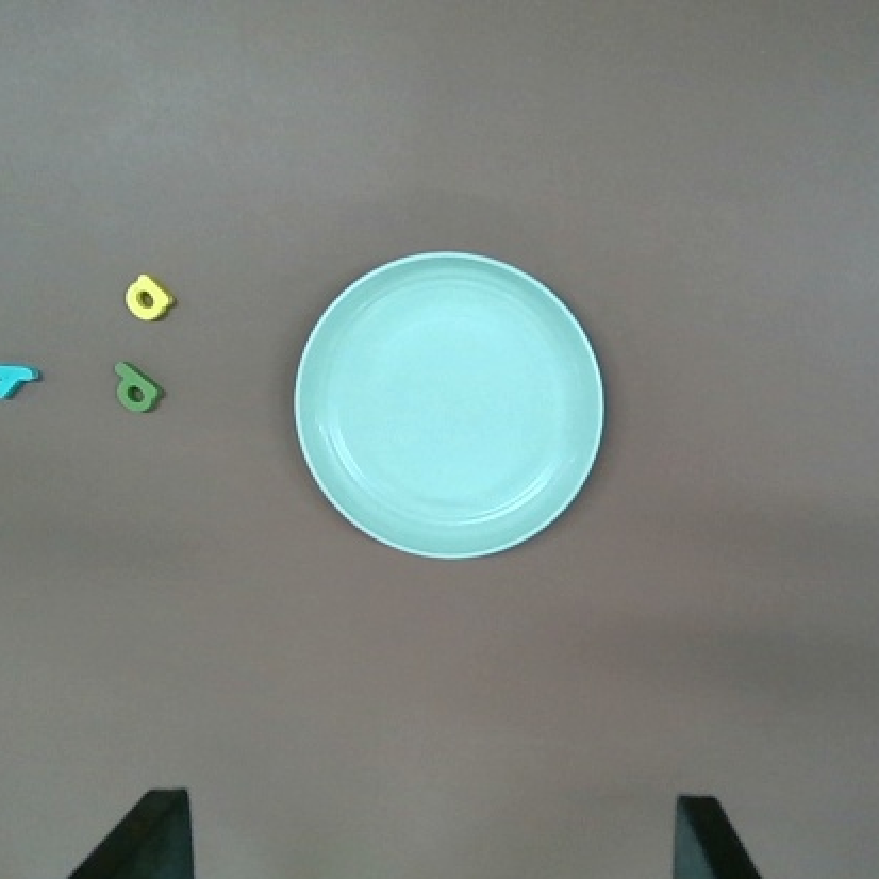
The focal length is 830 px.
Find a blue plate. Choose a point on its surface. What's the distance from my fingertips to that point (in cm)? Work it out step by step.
Where the fingertips would meet: at (440, 814), depth ≈ 16.4 cm
Blue plate: at (450, 384), depth ≈ 54.7 cm
Ahead = object depth - fingertip depth = 54.7 - 16.4 = 38.3 cm
Right of the fingertips ≈ -1.9 cm
Down from the fingertips ≈ -14.6 cm
Total distance = √(ahead² + right² + down²) = √(38.3² + (-1.9)² + (-14.6)²) = 41.0 cm
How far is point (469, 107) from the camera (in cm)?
50.5
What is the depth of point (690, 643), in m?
0.602
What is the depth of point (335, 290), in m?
0.538
